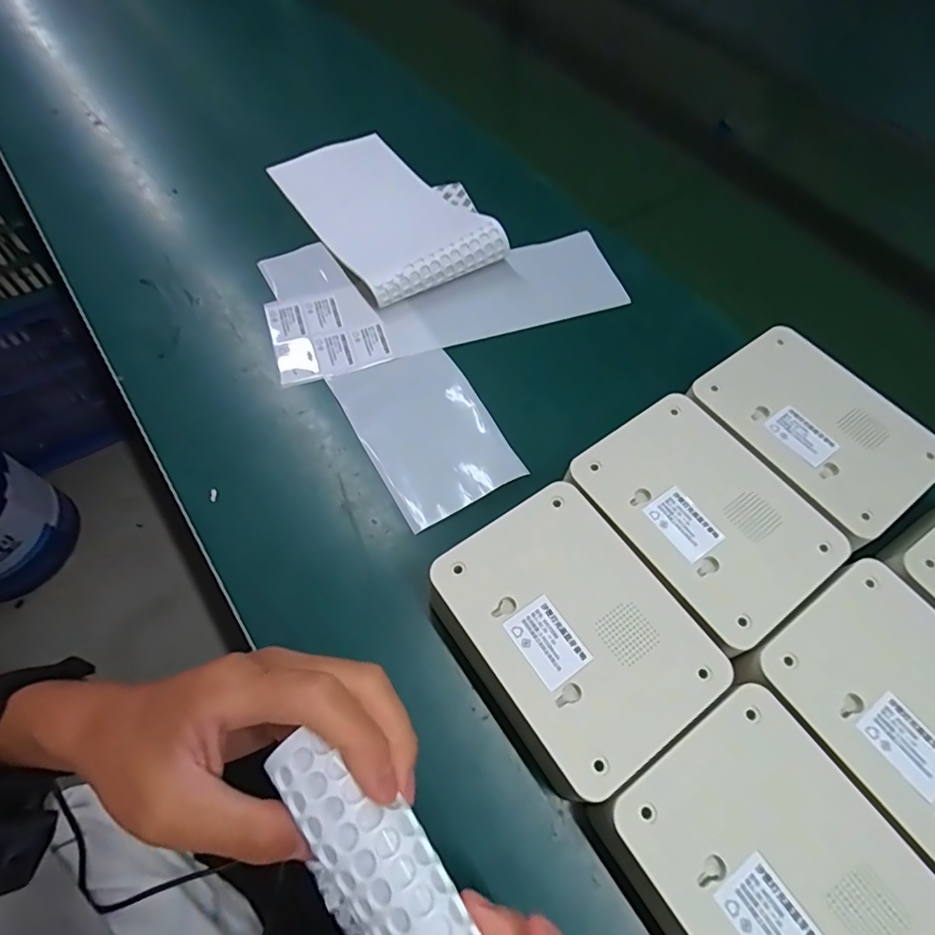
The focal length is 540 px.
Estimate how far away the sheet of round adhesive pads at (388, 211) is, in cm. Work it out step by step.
Edge pixels: (267, 170), (509, 250)
Physical size ≈ 24.1 cm
Size in pixels = √((509 − 267)² + (250 − 170)²) = 255 px
Depth = focal length × physical size ÷ size in pixels = 540 × 24.1 ÷ 255 = 51.0 cm
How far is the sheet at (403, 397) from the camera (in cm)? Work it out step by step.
Edge pixels: (318, 243), (471, 504)
Physical size ≈ 24.3 cm
Size in pixels = √((471 − 318)² + (504 − 243)²) = 303 px
Depth = focal length × physical size ÷ size in pixels = 540 × 24.3 ÷ 303 = 43.3 cm
